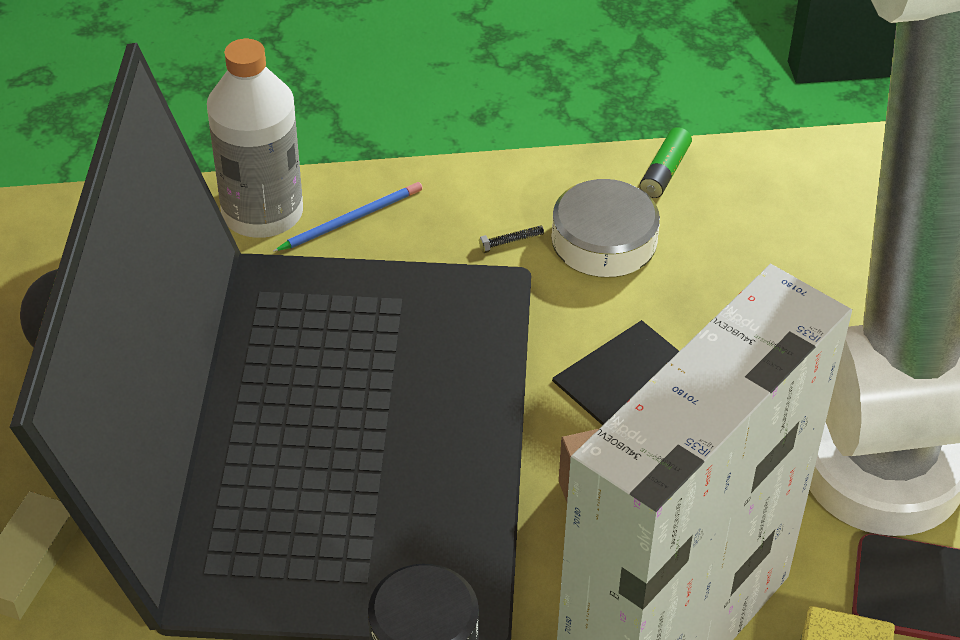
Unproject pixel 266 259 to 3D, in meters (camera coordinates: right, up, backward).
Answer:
(-0.169, 0.048, -1.407)

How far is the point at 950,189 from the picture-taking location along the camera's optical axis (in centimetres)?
108.8

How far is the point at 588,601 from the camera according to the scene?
1.03m

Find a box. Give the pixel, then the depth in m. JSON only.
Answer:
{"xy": [704, 474], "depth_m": 0.958}

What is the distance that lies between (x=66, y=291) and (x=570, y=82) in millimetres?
1562

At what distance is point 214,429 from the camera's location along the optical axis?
1291 millimetres

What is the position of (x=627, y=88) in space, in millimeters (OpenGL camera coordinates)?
(213, 334, -2574)

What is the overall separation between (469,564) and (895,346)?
0.32 metres

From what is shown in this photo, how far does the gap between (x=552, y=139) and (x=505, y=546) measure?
1.34 m

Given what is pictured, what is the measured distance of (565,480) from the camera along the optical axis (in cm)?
125.3

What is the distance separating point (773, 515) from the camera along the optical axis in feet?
3.65

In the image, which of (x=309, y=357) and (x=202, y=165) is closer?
(x=309, y=357)

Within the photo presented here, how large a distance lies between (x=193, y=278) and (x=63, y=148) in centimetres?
124.1

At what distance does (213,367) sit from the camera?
1.33 metres

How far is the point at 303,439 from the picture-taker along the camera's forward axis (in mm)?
1284

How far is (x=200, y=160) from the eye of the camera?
246.2cm

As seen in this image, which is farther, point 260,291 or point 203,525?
point 260,291

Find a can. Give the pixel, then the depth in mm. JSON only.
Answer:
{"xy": [605, 228], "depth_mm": 1402}

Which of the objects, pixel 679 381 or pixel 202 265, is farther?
pixel 202 265
